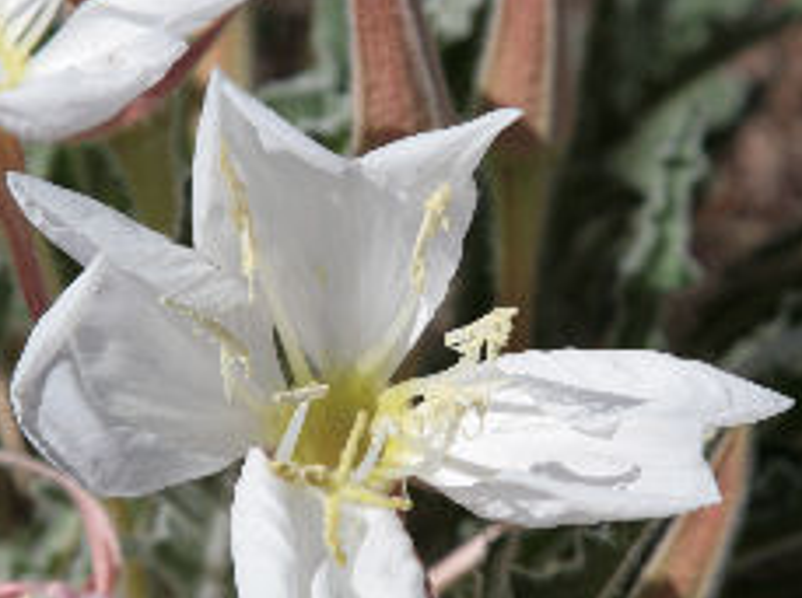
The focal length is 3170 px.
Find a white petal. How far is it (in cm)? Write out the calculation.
Location: (597, 438)
Edges: (425, 473), (786, 400)
Apparent size = sqrt((786 - 425)**2 + (473 - 400)**2) = 368 px
True size ~ 3.1 cm
Distance from the camera = focal length * true size / apparent size = 3170 * 3.1 / 368 = 26.7 cm
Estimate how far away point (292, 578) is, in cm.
25.6
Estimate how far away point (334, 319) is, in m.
0.278
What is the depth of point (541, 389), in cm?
26.8
